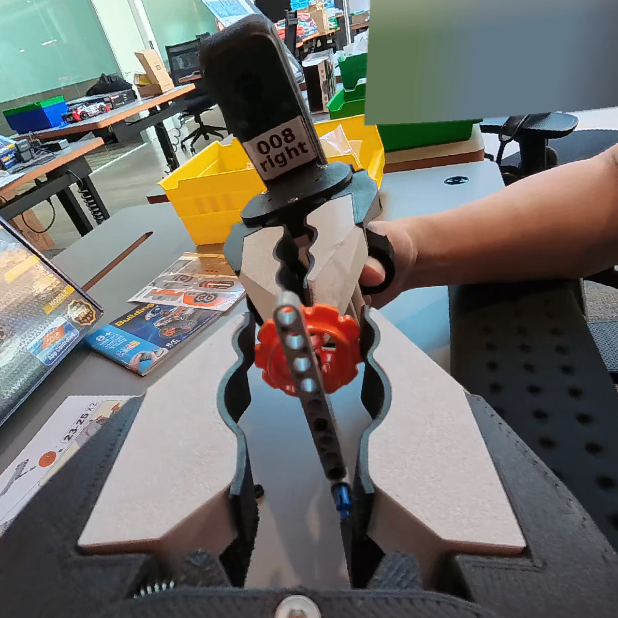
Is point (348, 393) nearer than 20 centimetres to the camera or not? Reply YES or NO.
NO
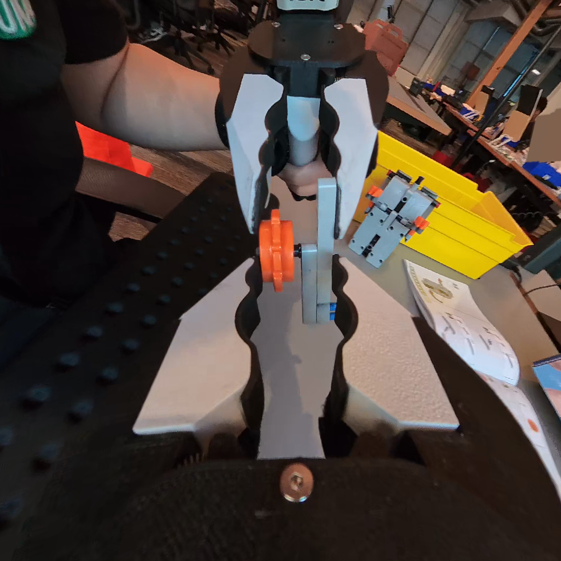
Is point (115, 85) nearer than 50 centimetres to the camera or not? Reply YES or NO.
YES
